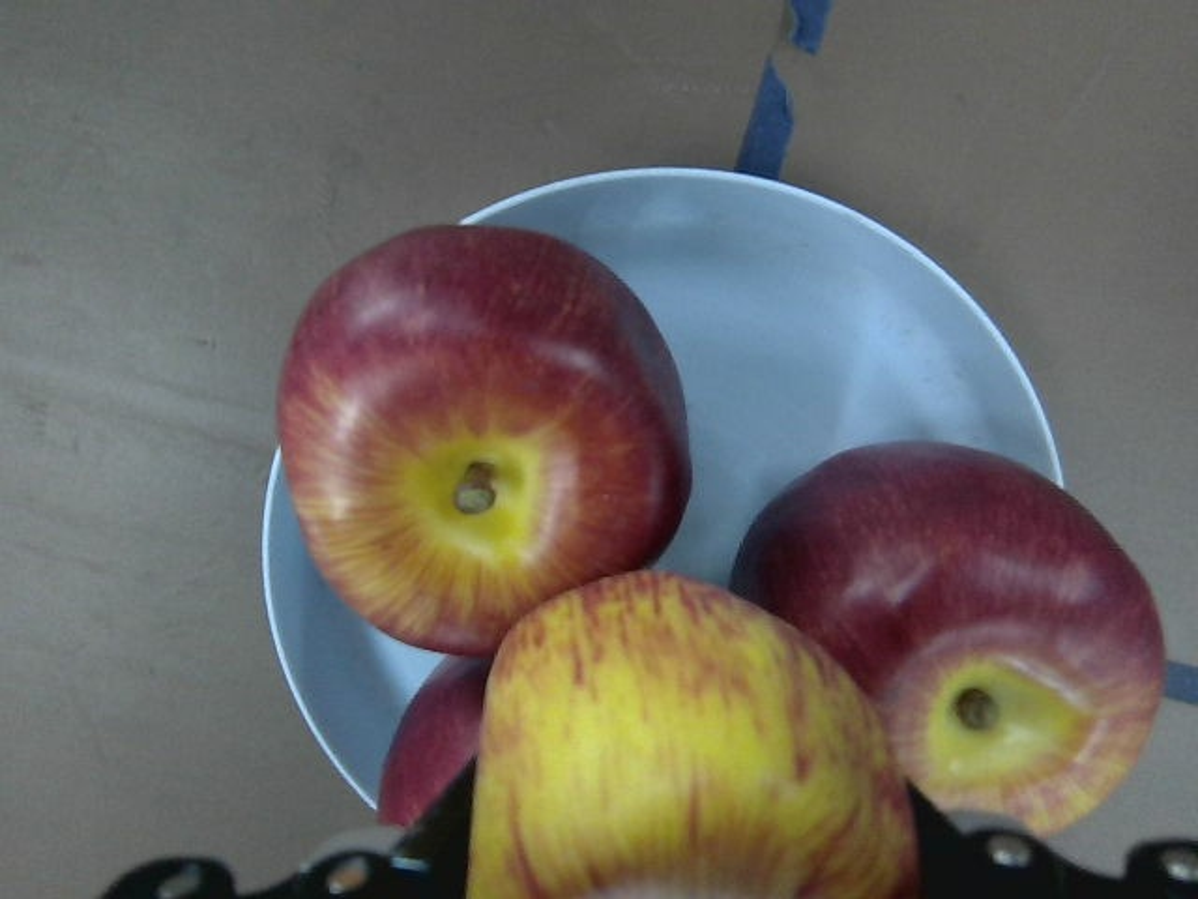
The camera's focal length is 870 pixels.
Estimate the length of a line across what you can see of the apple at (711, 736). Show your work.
Real size ≈ 5.4 cm
Endpoints: (482, 736), (884, 736)
Size in pixels = 884 − 482 = 402 px
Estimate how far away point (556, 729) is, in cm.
10.7
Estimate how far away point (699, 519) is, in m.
0.21
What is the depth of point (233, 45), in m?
0.19
